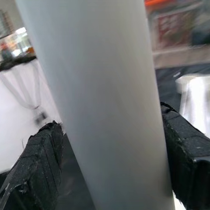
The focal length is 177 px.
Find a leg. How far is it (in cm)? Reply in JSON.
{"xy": [95, 87], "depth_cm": 5.4}
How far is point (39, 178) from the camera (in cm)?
6.4
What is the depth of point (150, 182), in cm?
6.5
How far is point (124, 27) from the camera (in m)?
0.05
